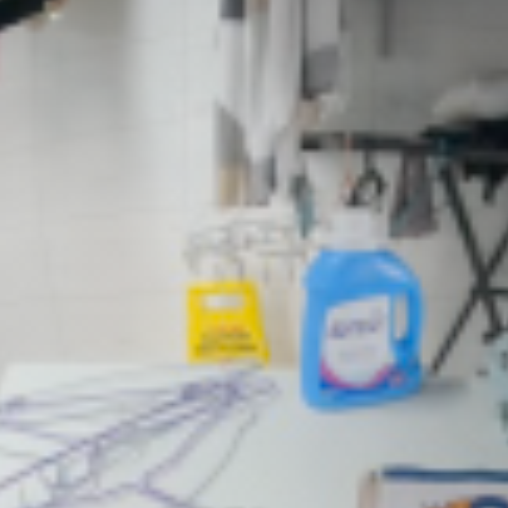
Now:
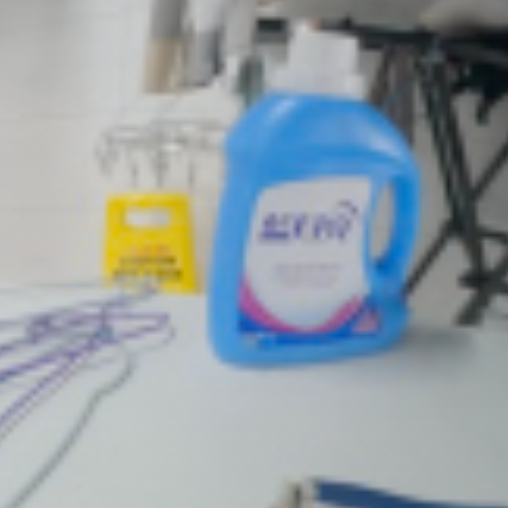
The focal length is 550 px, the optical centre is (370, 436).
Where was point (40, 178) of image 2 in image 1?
[120, 267]
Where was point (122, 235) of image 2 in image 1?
[202, 315]
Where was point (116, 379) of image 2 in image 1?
[249, 420]
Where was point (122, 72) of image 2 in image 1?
[184, 174]
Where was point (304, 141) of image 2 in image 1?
[350, 279]
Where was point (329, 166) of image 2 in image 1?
[365, 292]
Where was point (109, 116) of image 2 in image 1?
[177, 213]
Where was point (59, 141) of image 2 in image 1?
[134, 235]
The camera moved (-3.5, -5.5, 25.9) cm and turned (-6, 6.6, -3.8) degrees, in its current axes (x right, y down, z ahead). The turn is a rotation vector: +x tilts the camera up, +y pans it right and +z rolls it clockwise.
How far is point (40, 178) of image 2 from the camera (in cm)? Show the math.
In image 1: (120, 267)
Lens distortion: too large to triangulate
Depth ≈ 129.5 cm
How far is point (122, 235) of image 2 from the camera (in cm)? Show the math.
In image 1: (202, 315)
Lens distortion: too large to triangulate
Depth ≈ 121.0 cm
